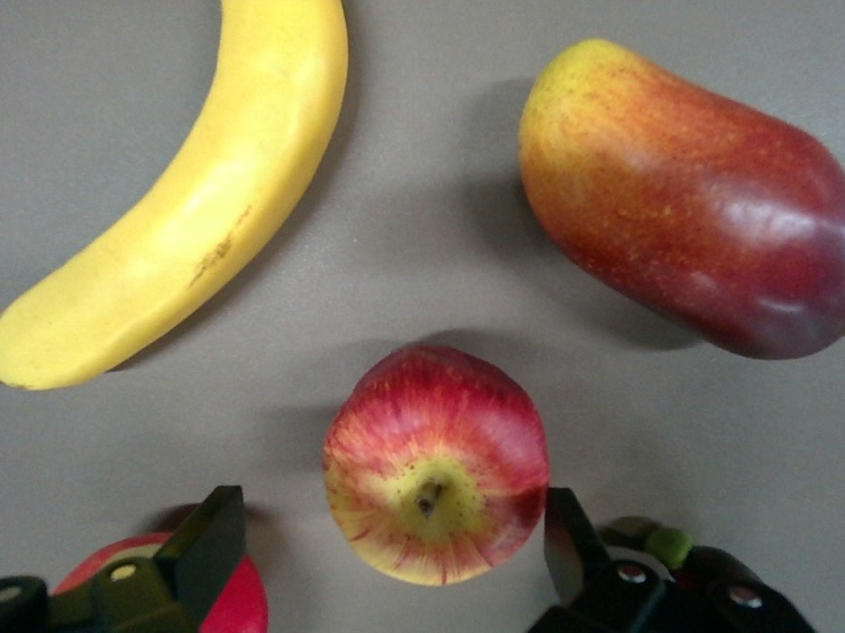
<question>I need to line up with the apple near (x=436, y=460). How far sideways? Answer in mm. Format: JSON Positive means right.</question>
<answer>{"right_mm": 13}</answer>
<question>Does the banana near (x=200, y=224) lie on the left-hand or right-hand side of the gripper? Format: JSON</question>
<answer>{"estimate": "left"}</answer>
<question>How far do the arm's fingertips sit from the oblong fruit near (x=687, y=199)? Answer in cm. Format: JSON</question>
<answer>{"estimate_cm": 12.7}</answer>
